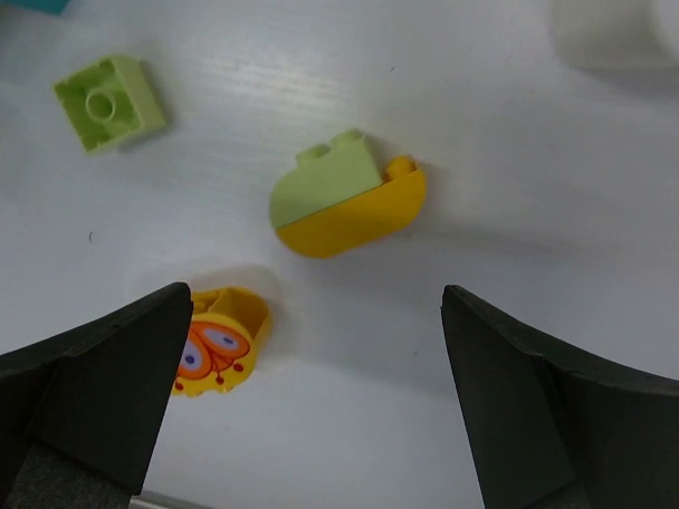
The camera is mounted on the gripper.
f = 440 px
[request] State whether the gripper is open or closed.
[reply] Open
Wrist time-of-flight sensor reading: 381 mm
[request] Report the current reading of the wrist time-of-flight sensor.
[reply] 381 mm
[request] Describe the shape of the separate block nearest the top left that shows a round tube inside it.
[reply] Square, with a hollow underside
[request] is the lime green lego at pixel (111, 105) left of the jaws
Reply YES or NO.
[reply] YES
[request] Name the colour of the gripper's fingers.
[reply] The gripper's fingers are black.
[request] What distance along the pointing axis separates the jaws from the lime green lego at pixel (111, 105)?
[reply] 8.1 centimeters
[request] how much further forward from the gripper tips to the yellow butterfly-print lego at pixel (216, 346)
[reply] 0.8 centimeters
